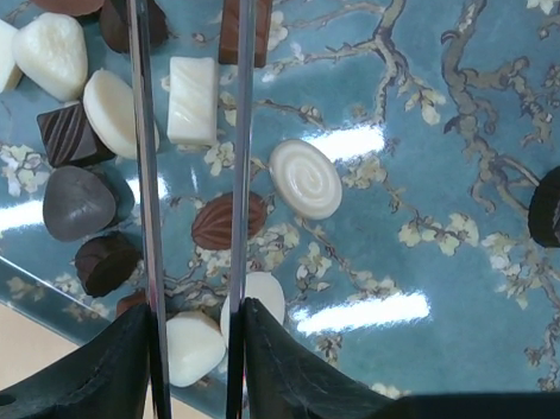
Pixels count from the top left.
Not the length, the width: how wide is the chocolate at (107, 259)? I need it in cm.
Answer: 2.6 cm
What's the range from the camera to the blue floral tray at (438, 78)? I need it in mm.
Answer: 199 mm
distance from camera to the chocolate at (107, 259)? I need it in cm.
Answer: 19.9 cm
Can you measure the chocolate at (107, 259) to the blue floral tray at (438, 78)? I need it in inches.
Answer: 6.3 in
